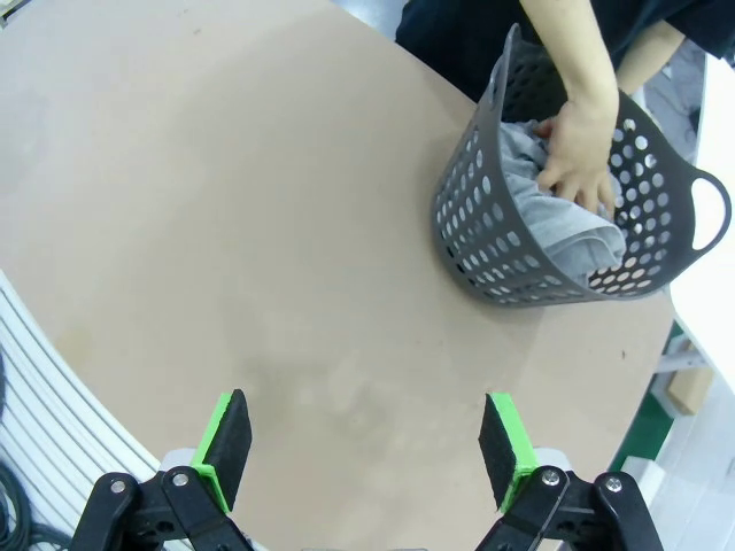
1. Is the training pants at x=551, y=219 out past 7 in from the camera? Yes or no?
Yes
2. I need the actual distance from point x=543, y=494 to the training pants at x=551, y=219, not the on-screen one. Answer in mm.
277 mm
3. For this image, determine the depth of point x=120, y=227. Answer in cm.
39.8 cm
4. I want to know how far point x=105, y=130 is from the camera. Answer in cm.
41.7 cm
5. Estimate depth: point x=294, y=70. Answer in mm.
484 mm
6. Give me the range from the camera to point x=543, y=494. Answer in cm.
8.2 cm
